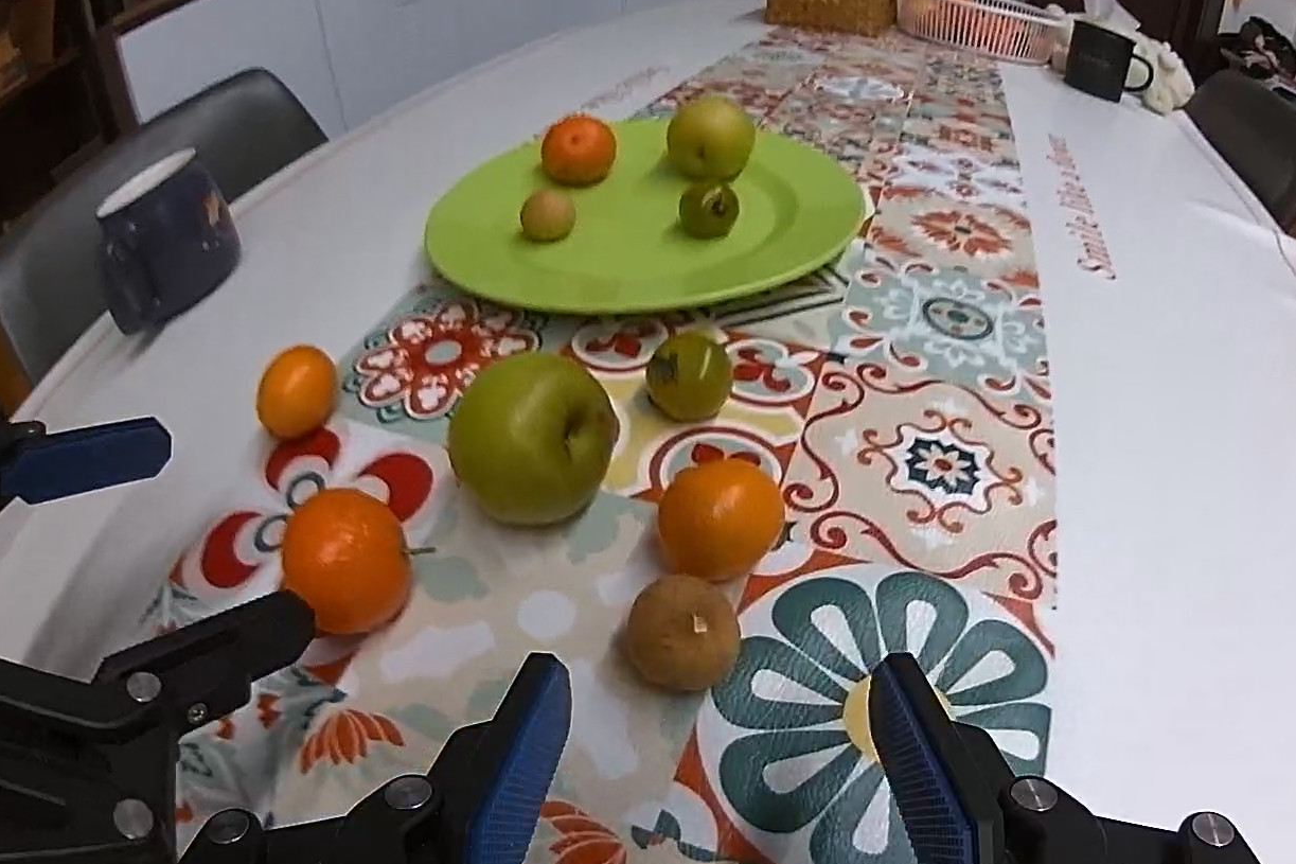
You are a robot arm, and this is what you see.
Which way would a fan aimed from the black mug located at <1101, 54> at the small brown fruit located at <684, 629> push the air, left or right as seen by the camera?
left

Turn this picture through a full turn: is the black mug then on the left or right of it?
right

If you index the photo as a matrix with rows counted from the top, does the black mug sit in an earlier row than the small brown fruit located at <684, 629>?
yes

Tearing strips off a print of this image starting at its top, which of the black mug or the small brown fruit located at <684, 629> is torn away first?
the black mug

